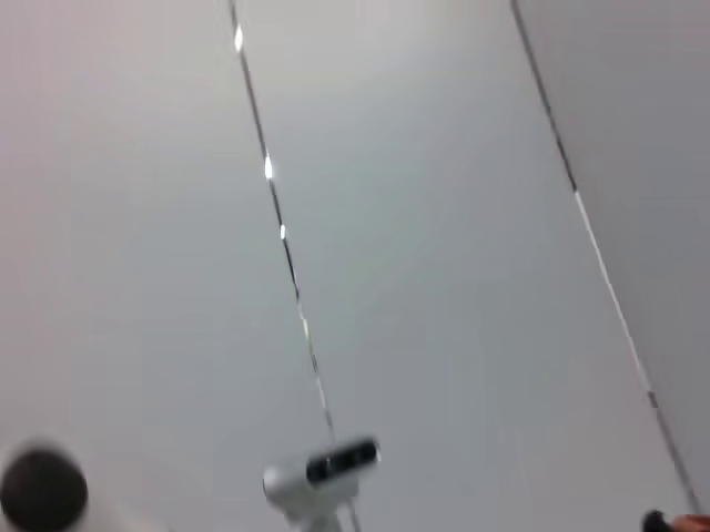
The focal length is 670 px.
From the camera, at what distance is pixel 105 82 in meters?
0.829

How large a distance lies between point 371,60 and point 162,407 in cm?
51.2

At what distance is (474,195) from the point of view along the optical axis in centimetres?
88.0

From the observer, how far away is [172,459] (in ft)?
2.427

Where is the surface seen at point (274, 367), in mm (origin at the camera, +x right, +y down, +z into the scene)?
(-102, 116, 784)

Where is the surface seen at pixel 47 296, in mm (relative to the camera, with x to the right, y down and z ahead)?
(-358, 32, 770)

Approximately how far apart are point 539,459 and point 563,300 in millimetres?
199

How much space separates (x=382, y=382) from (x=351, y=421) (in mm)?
58

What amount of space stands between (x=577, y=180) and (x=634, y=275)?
0.147 meters

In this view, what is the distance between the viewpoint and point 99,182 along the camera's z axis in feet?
2.646

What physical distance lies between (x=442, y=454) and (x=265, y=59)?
542 mm

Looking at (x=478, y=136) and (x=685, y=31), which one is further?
(x=478, y=136)

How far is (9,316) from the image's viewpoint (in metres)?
0.760

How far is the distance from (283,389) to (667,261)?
18.37 inches

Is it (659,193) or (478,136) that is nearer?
(659,193)

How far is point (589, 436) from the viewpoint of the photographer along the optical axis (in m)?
0.811

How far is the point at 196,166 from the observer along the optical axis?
0.827 meters

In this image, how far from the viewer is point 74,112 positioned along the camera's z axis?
816 millimetres

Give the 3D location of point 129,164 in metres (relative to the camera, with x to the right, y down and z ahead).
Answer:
(-0.281, -0.125, 0.815)

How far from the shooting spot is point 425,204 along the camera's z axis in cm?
86.6
